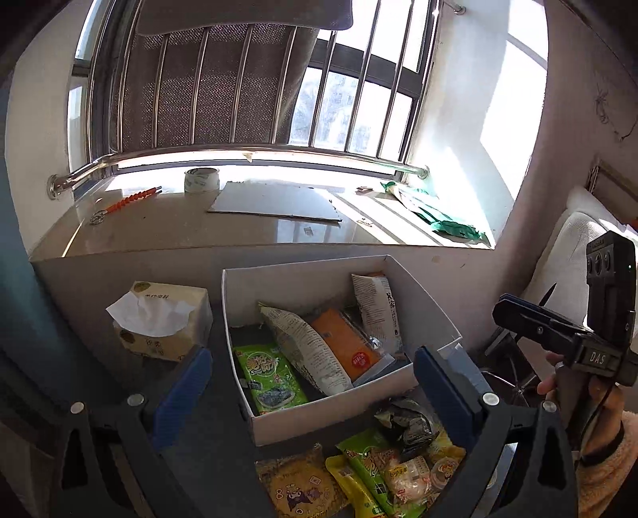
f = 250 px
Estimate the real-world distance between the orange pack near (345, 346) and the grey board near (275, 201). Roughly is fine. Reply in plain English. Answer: Best guess: 35 centimetres.
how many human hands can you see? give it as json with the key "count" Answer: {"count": 1}
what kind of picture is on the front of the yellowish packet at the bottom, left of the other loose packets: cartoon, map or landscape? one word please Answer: cartoon
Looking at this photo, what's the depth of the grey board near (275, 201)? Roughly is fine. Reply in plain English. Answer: That's 53 centimetres.
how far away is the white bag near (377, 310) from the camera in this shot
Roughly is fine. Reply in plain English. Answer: Its depth is about 38 centimetres.
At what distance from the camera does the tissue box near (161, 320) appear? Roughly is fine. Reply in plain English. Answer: The depth is 27 centimetres.
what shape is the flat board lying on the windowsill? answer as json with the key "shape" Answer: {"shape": "rectangle"}
